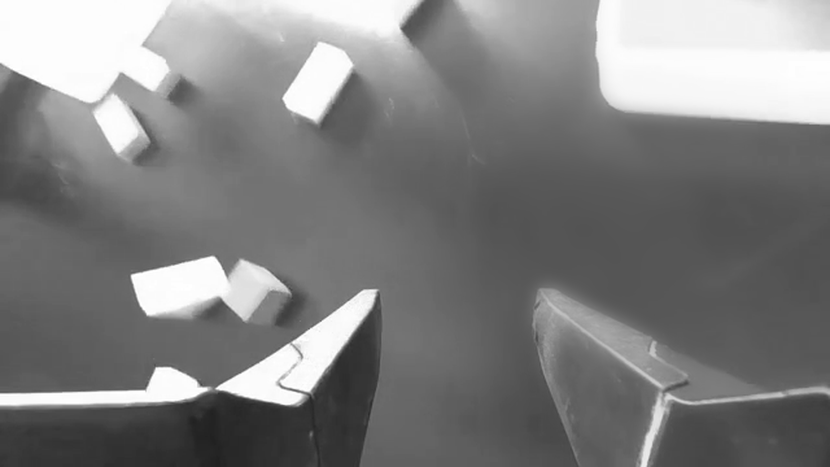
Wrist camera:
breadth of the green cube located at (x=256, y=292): 0.047 metres.
